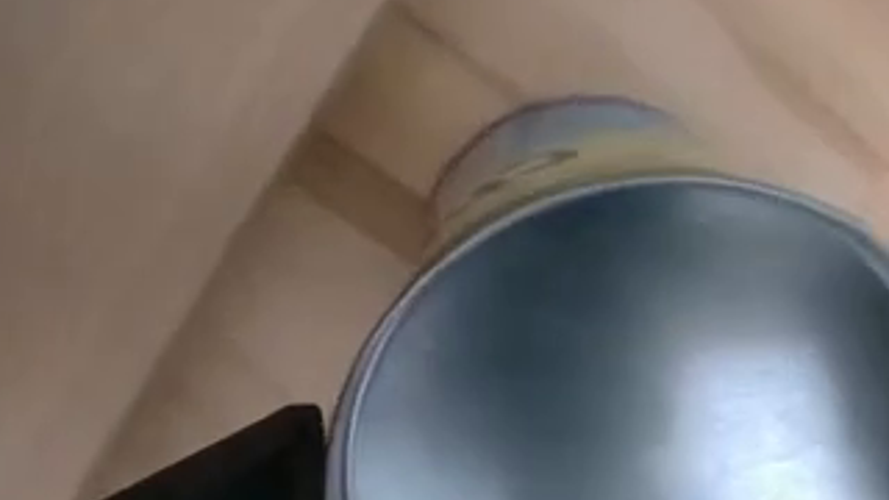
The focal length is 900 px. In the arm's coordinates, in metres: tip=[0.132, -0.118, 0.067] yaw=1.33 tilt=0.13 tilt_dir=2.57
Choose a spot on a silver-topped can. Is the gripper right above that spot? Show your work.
Silver-topped can: at (662, 476)
Where the gripper would land: (658, 435)
Gap right in the picture ≈ -0.001 m
Gap up in the picture ≈ 0.001 m
Picture right, in the arm's axes = (cos(yaw), sin(yaw)) = (cos(1.33), sin(1.33)) = (0.238, 0.971)
Picture up, in the arm's axes = (-sin(yaw), cos(yaw)) = (-0.971, 0.238)
Move = gap right × picture right + gap up × picture up = -0.001 × (0.238, 0.971) + 0.001 × (-0.971, 0.238) = (-0.001, -0.001) m
Target = tip + move = (0.132, -0.118) + (-0.001, -0.001) = (0.131, -0.119) m
Length of the move = √((-0.001)² + (-0.001)²) = 0.001 m
Lined up (within 0.02 m)? 0.001 < 0.02, so yes
